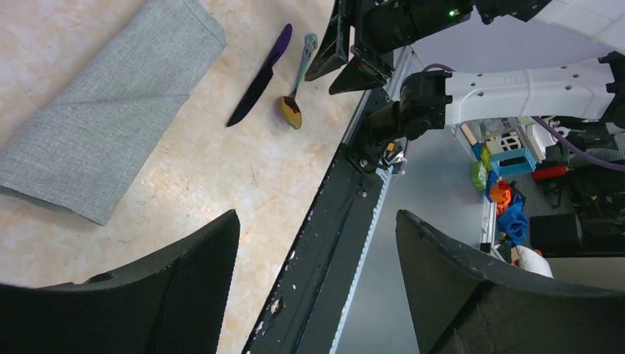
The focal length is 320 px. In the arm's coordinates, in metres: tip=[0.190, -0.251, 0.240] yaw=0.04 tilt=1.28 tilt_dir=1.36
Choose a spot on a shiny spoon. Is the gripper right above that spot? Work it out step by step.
Shiny spoon: at (290, 108)
Spot straight below the gripper: (168, 251)
Offset right in the image ≈ 0.122 m
Offset up in the image ≈ 0.195 m
Image right, in the arm's axes = (cos(yaw), sin(yaw)) = (cos(0.04), sin(0.04)) = (0.999, 0.040)
Image up, in the arm's axes = (-sin(yaw), cos(yaw)) = (-0.040, 0.999)
Move = offset right * image right + offset up * image up = 0.122 * (0.999, 0.040) + 0.195 * (-0.040, 0.999) = (0.114, 0.200) m
New position = tip + move = (0.190, -0.251) + (0.114, 0.200) = (0.304, -0.051) m
Distance to move = sqrt(0.114^2 + 0.200^2) = 0.230 m
Lined up (within 0.02 m)? 0.230 >= 0.02, so no
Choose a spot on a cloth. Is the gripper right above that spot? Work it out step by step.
Cloth: at (72, 160)
Spot straight below the gripper: (168, 251)
Offset right in the image ≈ -0.094 m
Offset up in the image ≈ 0.063 m
Image right, in the arm's axes = (cos(yaw), sin(yaw)) = (cos(0.04), sin(0.04)) = (0.999, 0.040)
Image up, in the arm's axes = (-sin(yaw), cos(yaw)) = (-0.040, 0.999)
Move = offset right * image right + offset up * image up = -0.094 * (0.999, 0.040) + 0.063 * (-0.040, 0.999) = (-0.096, 0.059) m
New position = tip + move = (0.190, -0.251) + (-0.096, 0.059) = (0.094, -0.192) m
Distance to move = sqrt((-0.096)^2 + 0.059^2) = 0.113 m
Lined up (within 0.02 m)? 0.113 >= 0.02, so no
